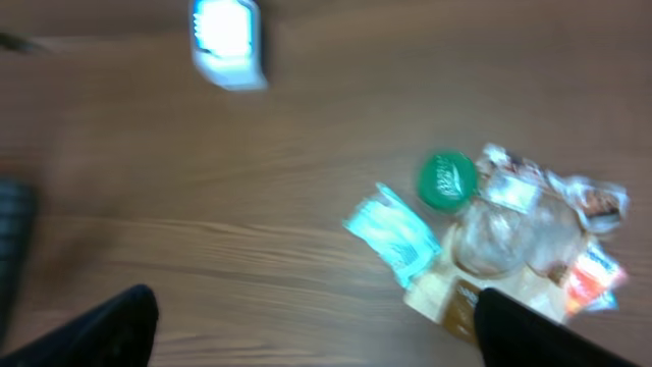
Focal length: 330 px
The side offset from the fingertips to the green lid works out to 13 cm right.
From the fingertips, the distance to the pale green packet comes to 34 cm.
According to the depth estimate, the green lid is 35 cm from the camera.
